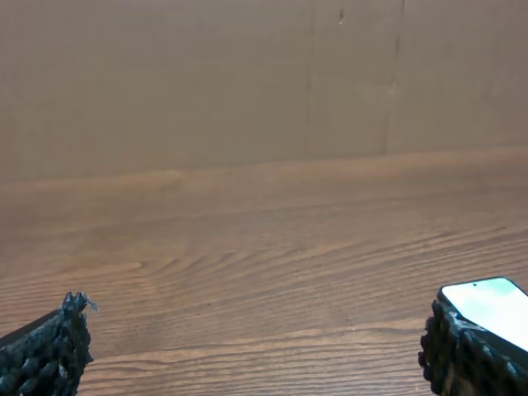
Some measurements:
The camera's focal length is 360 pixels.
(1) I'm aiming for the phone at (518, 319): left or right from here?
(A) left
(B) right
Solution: B
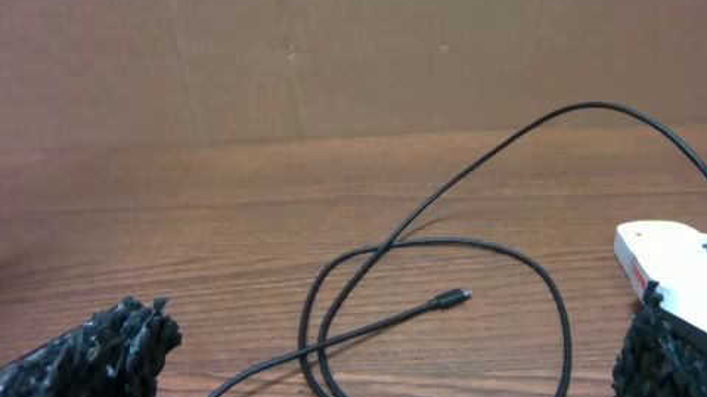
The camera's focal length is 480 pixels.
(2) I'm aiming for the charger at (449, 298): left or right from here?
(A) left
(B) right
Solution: B
